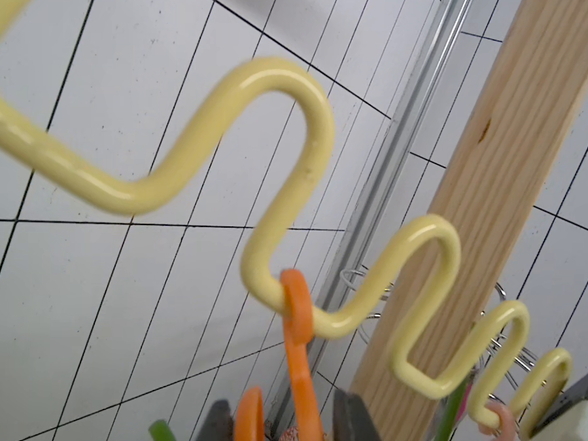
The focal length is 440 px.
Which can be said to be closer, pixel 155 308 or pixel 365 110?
pixel 155 308

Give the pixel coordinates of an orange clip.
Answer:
[299, 335]

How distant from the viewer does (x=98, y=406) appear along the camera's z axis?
37.4 cm

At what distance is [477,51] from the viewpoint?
561 mm

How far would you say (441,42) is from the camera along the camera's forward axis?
22.18 inches

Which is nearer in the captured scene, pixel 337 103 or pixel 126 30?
pixel 126 30

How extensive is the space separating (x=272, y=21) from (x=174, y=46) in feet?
0.31

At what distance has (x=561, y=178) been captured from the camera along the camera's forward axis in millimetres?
515

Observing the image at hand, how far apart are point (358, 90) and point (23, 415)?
0.41 m

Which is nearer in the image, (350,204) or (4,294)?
(4,294)

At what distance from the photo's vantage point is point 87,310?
0.32 m

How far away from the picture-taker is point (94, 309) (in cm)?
32.3

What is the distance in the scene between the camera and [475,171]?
9.59 inches

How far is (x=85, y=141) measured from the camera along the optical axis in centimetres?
25.5

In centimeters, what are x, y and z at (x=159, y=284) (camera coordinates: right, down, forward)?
(-11.0, 4.8, 36.8)

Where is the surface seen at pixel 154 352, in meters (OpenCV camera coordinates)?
(-0.124, 0.107, 0.402)

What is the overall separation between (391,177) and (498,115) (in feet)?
1.21

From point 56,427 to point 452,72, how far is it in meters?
0.56
